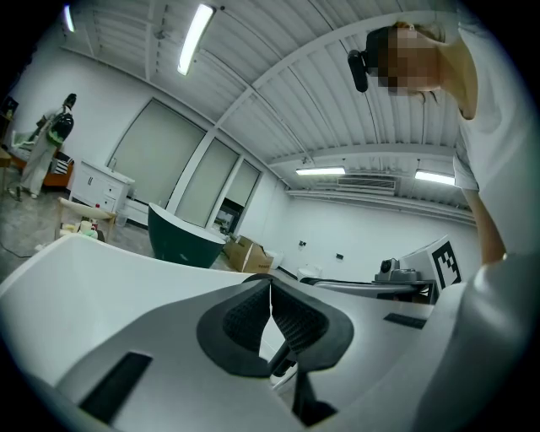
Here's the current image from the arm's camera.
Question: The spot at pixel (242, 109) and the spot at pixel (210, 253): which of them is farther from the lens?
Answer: the spot at pixel (242, 109)

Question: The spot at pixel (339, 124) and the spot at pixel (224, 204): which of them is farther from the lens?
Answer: the spot at pixel (224, 204)

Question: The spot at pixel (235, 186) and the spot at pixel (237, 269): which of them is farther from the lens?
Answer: the spot at pixel (235, 186)

